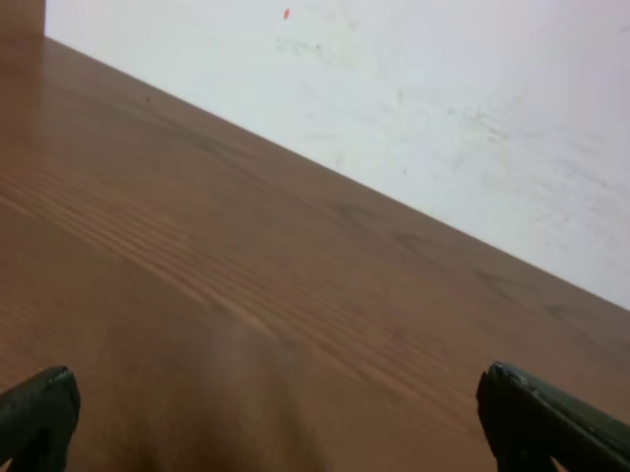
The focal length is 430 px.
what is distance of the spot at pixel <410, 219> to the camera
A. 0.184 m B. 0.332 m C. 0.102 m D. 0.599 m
D
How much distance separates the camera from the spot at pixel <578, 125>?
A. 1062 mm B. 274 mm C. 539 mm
C
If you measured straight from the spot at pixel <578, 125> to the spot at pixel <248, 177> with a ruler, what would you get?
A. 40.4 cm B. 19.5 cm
A
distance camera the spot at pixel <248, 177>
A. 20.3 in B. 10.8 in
A
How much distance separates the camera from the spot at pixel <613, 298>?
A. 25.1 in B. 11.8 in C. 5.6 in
A
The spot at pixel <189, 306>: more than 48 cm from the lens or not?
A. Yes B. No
B
